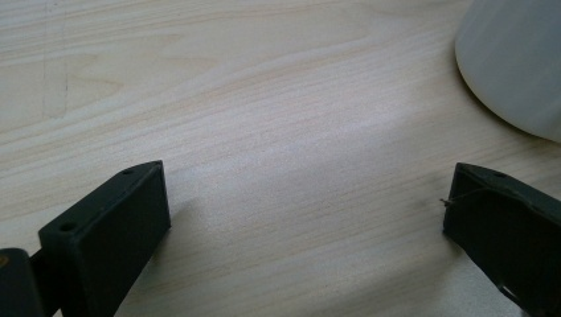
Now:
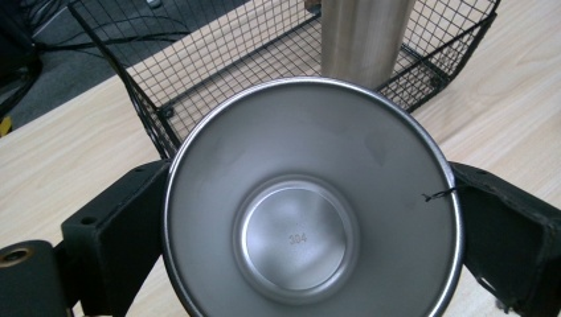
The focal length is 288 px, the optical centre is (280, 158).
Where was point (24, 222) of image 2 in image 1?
out of view
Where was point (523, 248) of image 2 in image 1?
on the gripper
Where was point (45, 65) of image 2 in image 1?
out of view
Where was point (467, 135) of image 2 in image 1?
out of view
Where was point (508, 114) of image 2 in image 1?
out of view
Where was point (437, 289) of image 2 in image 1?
out of view
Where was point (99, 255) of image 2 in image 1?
on the gripper
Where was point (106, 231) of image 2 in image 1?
on the gripper
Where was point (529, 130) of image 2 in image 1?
out of view
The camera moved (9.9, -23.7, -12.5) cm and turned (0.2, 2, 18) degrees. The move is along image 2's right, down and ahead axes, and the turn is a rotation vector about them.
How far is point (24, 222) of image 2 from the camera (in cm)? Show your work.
Match in image 1: out of view, so can't triangulate
Depth ≈ 33.5 cm
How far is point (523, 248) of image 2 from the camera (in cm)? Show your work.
Match in image 1: it moves with the camera, so can't triangulate
Depth ≈ 6.4 cm
